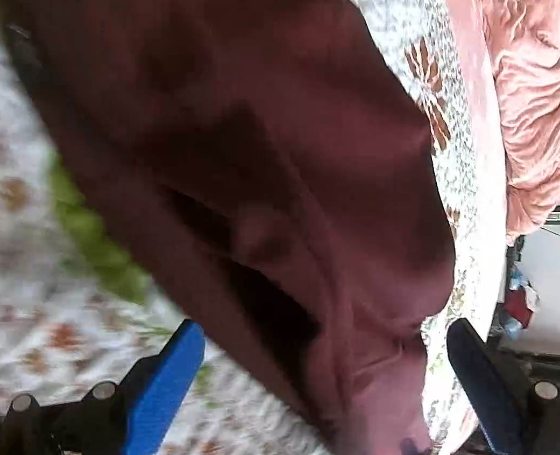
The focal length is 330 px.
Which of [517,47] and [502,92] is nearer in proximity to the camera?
[517,47]

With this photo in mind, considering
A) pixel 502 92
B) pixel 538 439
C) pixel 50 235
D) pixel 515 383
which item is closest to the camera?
pixel 538 439

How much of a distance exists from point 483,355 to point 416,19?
0.36m

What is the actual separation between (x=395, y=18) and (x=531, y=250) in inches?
96.12

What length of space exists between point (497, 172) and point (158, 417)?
118.5 centimetres

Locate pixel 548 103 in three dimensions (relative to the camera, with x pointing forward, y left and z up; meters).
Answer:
(0.966, -1.098, 0.544)

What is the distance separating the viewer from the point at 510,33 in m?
0.80

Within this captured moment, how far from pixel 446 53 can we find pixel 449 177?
0.626 feet

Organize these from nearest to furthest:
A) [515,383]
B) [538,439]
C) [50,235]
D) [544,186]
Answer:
[538,439], [515,383], [50,235], [544,186]

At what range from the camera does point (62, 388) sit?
3.39 inches

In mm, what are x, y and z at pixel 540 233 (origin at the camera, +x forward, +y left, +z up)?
(1802, -1831, -29)

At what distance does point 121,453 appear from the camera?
0.05 meters

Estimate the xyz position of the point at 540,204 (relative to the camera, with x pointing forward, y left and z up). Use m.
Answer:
(1.226, -1.247, 0.125)

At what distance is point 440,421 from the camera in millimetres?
520

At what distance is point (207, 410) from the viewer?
5.16 inches

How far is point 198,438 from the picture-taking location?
0.412 ft

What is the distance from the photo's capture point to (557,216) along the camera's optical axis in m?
1.64

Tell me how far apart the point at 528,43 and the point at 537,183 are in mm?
711

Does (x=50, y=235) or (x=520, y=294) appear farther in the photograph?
(x=520, y=294)

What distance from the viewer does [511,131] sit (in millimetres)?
1094

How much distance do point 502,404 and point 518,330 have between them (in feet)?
9.19

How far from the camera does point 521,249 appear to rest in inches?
74.80

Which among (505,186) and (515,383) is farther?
(505,186)
